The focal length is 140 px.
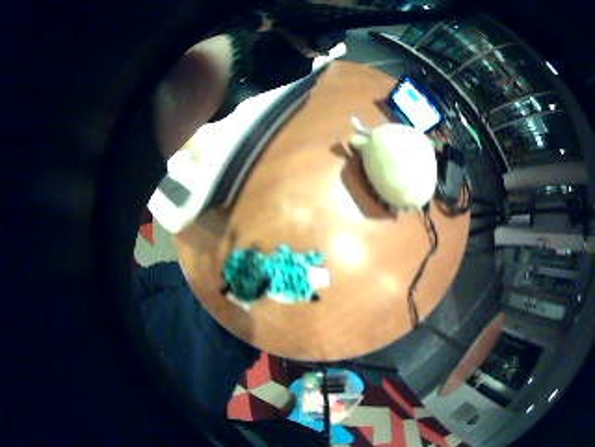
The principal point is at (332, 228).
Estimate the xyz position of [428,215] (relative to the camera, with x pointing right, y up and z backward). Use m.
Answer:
(0.203, 0.028, -0.262)

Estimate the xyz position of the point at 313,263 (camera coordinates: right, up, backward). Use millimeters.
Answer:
(-29, -51, -202)

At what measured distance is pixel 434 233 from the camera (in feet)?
0.86

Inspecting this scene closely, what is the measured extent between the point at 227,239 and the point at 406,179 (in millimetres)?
277

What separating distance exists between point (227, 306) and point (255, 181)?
0.23 m

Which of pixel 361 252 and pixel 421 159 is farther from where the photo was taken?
pixel 361 252

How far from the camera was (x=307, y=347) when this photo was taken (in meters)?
0.22

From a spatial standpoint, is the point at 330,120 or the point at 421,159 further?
the point at 330,120

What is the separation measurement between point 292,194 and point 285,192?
12mm

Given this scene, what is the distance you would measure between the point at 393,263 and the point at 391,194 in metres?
0.14

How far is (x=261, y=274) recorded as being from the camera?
172 mm

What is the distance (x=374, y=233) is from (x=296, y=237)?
13.4 centimetres

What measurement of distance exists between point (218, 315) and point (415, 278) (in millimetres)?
408

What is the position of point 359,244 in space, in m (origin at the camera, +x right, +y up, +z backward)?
(0.046, -0.028, -0.240)

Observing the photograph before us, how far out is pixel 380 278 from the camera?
24.8 centimetres

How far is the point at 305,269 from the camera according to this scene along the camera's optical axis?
192 mm

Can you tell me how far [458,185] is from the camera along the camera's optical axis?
0.25 meters

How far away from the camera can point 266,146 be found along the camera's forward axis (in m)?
0.21

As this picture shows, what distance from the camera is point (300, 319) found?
0.22 m

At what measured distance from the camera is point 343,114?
9.08 inches

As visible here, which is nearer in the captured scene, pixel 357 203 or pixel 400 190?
pixel 400 190
